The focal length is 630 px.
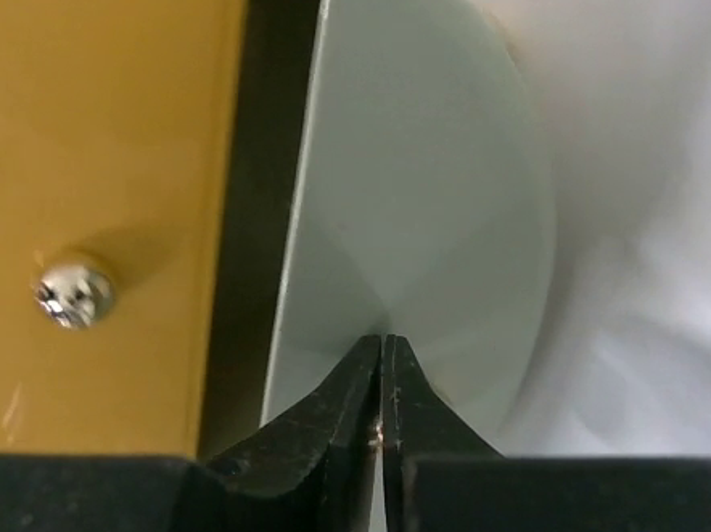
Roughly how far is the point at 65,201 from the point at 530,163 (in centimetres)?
12.4

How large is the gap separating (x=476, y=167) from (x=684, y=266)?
0.195ft

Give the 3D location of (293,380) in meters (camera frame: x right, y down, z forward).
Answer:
(-0.014, 0.026, 0.146)

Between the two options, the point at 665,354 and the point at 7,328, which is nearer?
the point at 665,354

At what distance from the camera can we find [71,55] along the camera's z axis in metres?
0.158

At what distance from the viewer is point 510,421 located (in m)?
0.222

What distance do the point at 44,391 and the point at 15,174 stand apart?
0.260 feet

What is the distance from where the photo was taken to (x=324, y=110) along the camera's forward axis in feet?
0.401

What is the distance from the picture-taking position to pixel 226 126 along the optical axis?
0.582ft

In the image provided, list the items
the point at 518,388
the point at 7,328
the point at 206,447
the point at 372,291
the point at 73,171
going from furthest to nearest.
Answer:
the point at 206,447 > the point at 518,388 > the point at 7,328 > the point at 73,171 > the point at 372,291

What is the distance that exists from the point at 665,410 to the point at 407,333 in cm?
7.1

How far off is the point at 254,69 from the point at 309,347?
0.079 m

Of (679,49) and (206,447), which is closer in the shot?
(679,49)

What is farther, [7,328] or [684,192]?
[7,328]

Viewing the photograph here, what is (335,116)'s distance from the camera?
124 mm

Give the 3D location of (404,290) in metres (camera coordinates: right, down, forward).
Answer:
(0.012, 0.006, 0.150)

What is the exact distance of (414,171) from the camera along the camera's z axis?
0.448ft

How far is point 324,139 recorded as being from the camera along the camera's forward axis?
0.409ft

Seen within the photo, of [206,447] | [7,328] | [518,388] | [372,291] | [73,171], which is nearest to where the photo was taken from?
[372,291]

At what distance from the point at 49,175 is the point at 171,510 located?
16.0cm

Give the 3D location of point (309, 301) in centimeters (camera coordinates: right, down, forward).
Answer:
(-1.0, 0.8, 13.9)

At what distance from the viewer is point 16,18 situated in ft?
0.495

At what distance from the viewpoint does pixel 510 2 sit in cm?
22.0
